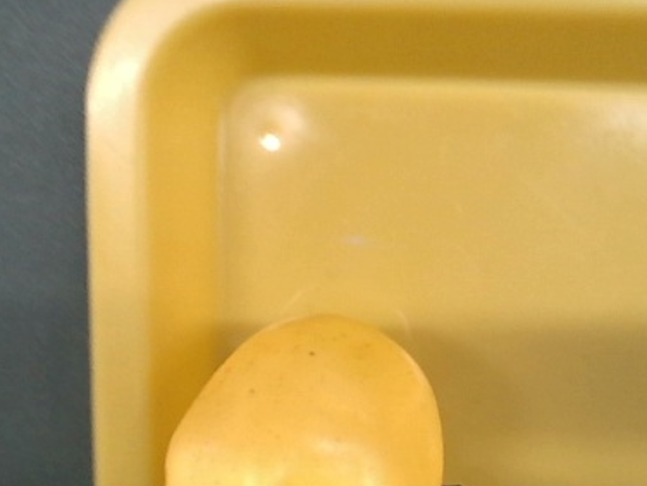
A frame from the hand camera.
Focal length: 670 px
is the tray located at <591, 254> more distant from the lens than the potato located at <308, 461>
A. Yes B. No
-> A
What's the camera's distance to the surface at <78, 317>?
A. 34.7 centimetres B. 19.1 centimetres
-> B
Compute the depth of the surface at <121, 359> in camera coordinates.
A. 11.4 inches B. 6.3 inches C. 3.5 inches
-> B
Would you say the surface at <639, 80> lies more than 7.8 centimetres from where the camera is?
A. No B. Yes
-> B
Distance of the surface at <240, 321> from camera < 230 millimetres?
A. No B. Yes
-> B
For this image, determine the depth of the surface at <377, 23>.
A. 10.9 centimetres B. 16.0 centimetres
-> B
